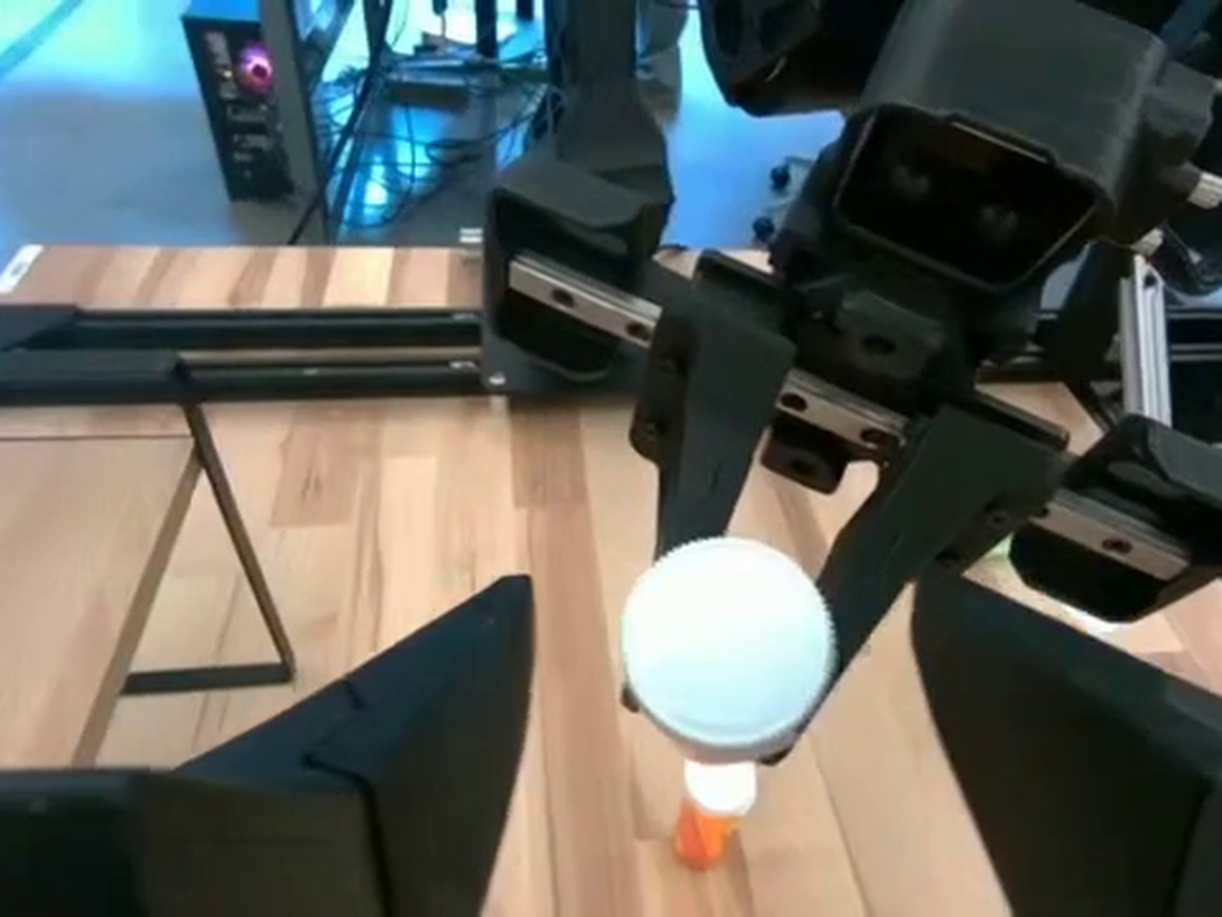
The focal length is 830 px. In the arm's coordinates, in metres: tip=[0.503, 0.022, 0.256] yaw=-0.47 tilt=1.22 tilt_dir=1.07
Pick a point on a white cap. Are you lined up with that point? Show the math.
White cap: at (721, 640)
Spot straight below the gripper: (723, 610)
Gap right in the image ≈ -0.001 m
Gap up in the image ≈ -0.009 m
Image right, in the arm's axes = (cos(yaw), sin(yaw)) = (cos(-0.47), sin(-0.47)) = (0.892, -0.453)
Image up, in the arm's axes = (-sin(yaw), cos(yaw)) = (0.453, 0.892)
Move = gap right × image right + gap up × image up = -0.001 × (0.892, -0.453) + (-0.009) × (0.453, 0.892) = (-0.005, -0.008) m
New position = tip + move = (0.503, 0.022) + (-0.005, -0.008) = (0.498, 0.014) m
Length of the move = √((-0.005)² + (-0.008)²) = 0.009 m
Lined up (within 0.02 m)? 0.009 < 0.02, so yes
